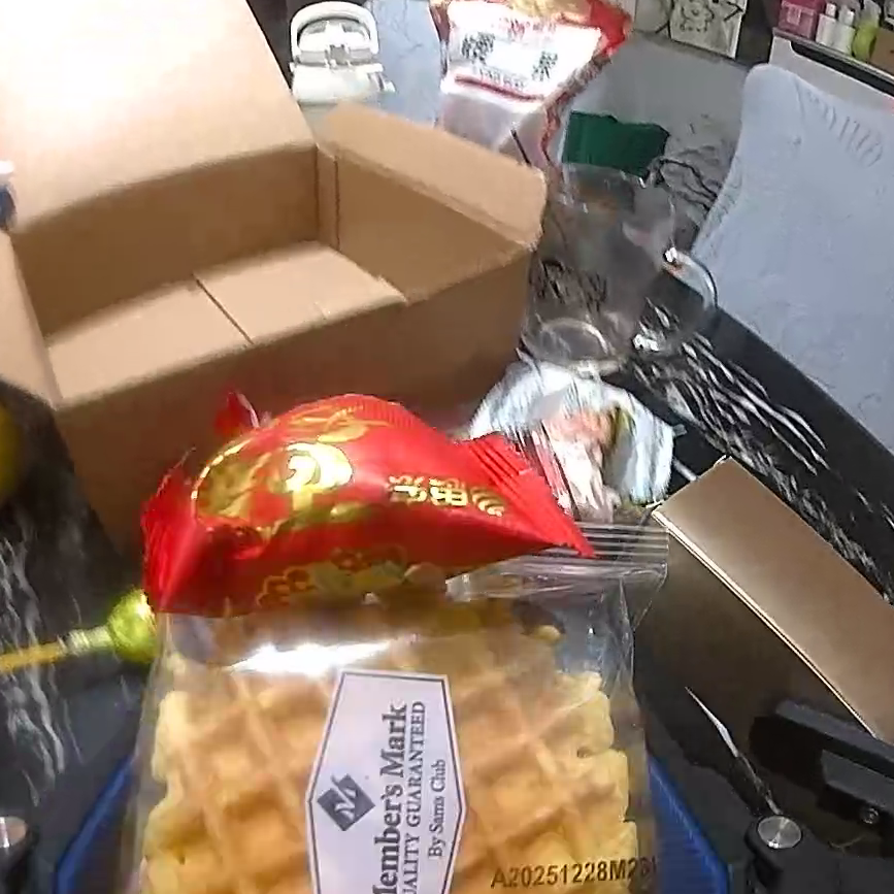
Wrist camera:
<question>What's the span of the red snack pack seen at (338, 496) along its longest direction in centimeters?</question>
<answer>about 6cm</answer>
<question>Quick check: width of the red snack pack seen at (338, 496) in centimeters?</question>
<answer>about 3cm</answer>
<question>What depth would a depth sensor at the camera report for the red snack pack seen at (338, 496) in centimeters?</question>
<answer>about 9cm</answer>
